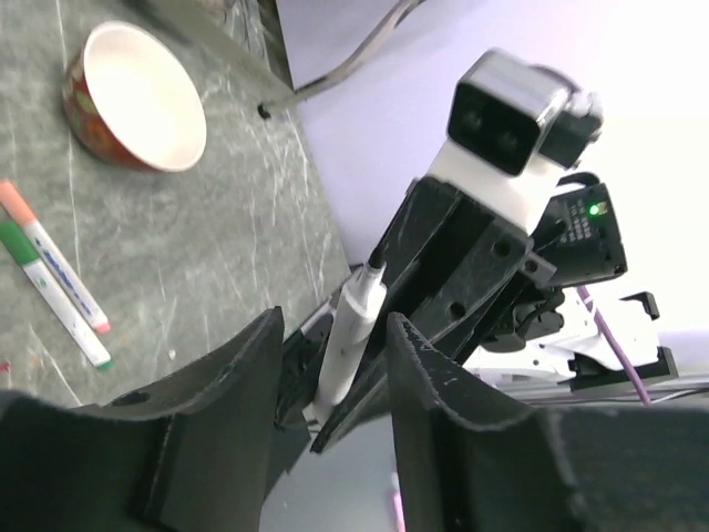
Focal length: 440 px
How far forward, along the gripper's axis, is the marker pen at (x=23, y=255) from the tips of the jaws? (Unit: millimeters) 106
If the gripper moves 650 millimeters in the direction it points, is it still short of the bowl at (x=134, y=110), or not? No
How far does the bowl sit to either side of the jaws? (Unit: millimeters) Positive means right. -192
